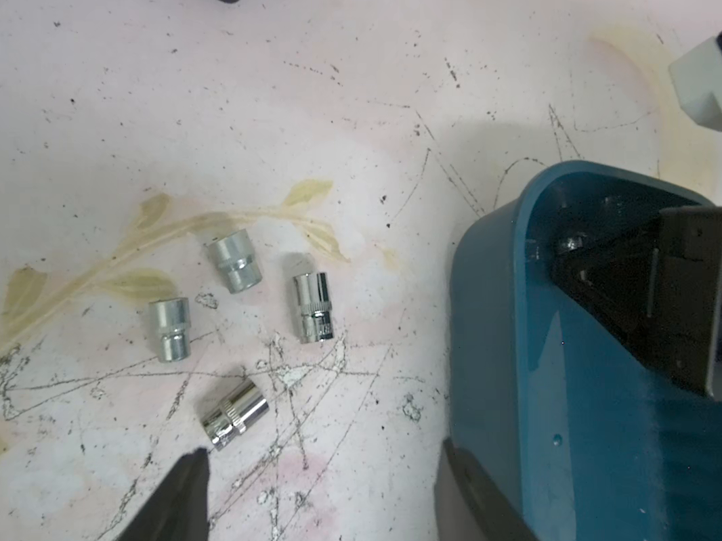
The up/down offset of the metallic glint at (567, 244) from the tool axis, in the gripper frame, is 4.1 centimeters down.
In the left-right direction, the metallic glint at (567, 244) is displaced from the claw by 13.9 centimeters to the right.
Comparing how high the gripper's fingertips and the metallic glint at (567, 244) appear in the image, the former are lower.
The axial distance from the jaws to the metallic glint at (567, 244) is 16.4 centimeters.
